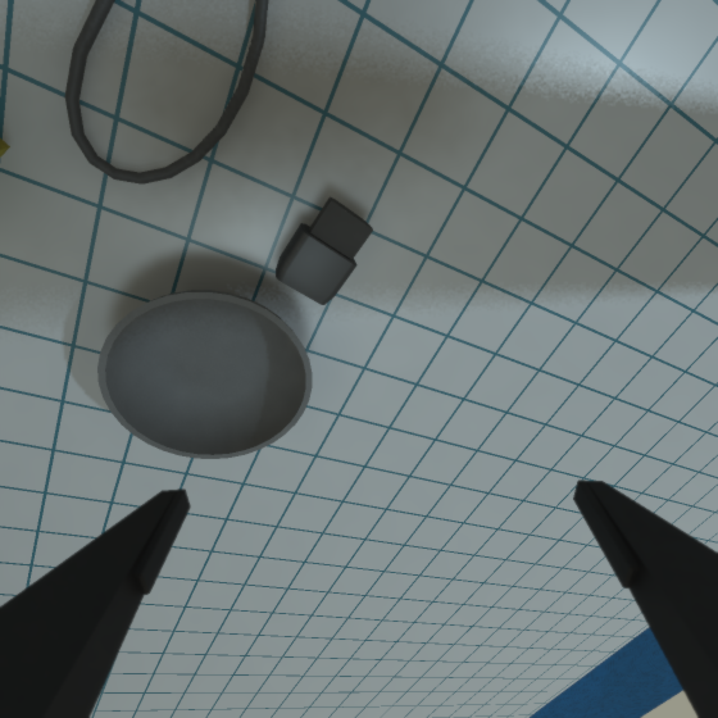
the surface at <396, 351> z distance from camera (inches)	9.4
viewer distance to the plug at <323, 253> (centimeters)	18.7
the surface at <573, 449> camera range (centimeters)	31.3
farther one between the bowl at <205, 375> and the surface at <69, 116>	bowl at <205, 375>
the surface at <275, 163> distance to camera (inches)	7.0
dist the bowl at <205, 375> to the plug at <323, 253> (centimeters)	8.9
